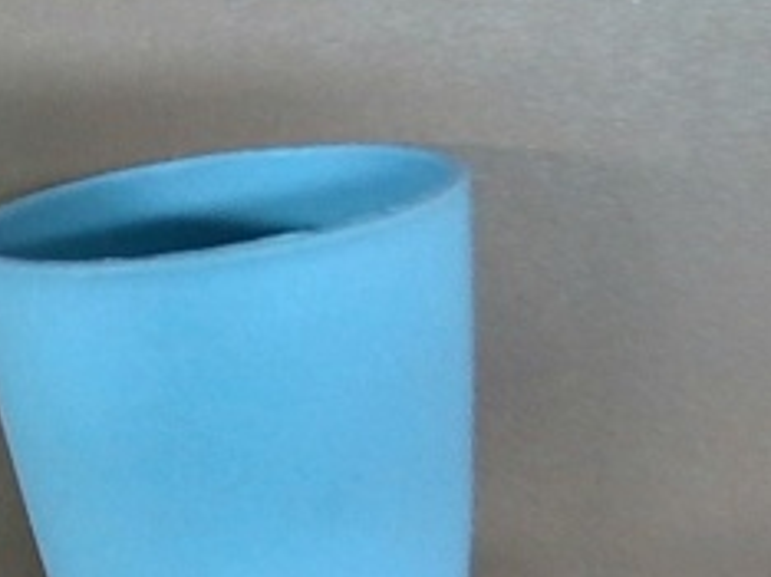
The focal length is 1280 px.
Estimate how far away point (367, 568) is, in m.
0.178
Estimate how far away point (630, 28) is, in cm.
21.0
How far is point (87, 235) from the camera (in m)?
0.218
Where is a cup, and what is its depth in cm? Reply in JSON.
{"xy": [228, 337], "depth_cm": 16.2}
